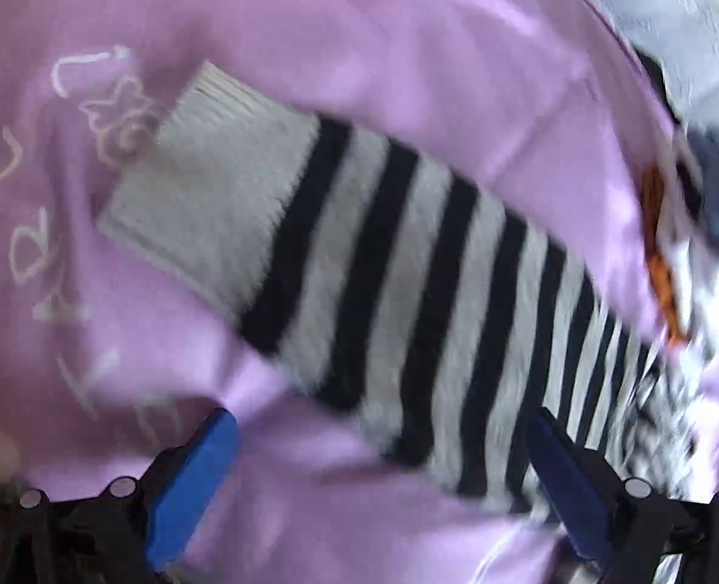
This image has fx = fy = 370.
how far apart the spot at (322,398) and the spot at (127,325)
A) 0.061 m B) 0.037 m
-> A)
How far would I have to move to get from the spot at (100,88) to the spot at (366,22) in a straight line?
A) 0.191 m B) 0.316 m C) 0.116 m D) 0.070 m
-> C)
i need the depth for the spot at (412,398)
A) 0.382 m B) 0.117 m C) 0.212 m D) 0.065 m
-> B)
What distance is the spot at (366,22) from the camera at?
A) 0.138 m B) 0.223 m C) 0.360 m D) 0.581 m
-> A)
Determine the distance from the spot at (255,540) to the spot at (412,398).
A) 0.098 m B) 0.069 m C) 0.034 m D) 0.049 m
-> B)
